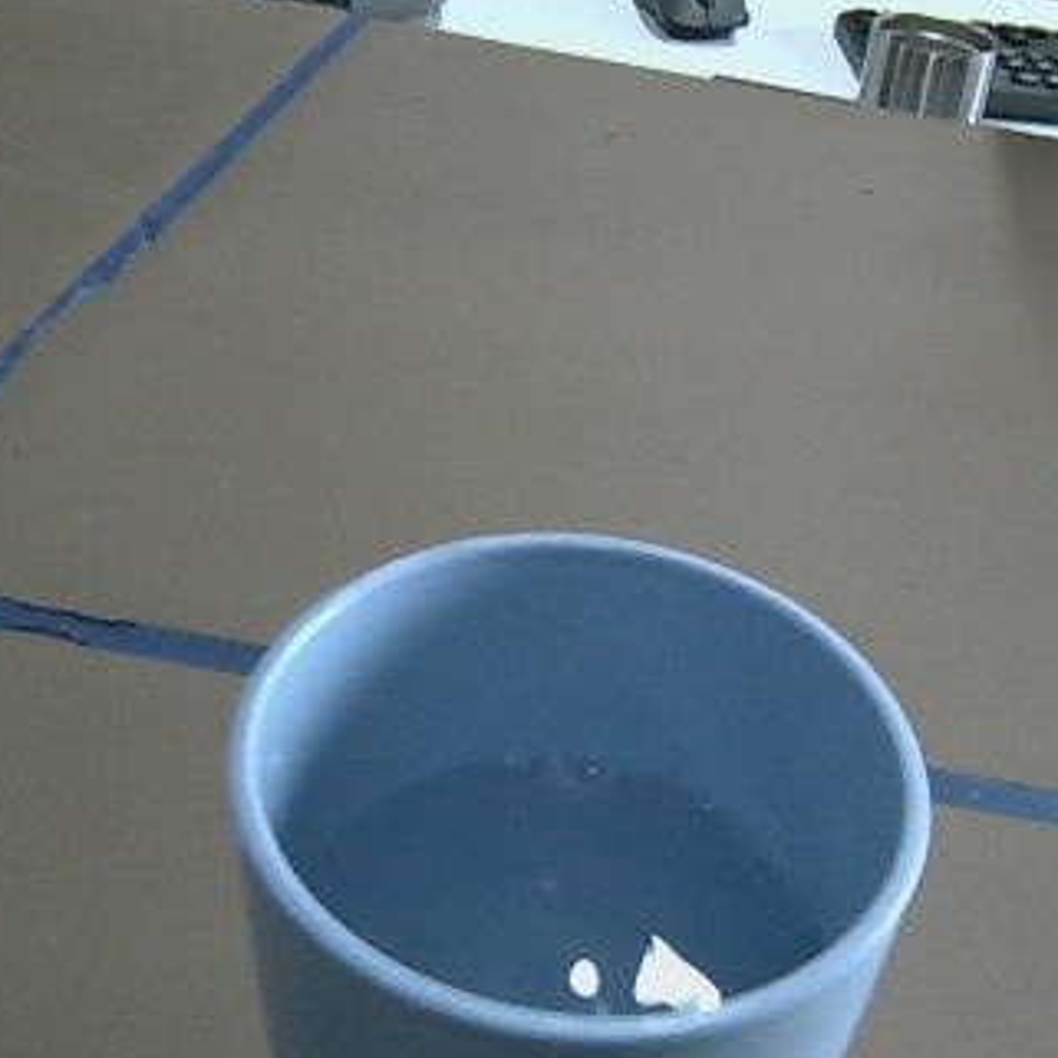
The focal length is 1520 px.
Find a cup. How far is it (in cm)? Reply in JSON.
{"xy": [581, 805], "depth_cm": 22.6}
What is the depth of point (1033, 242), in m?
0.563
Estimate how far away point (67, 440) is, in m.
0.383
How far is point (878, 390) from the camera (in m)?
0.459
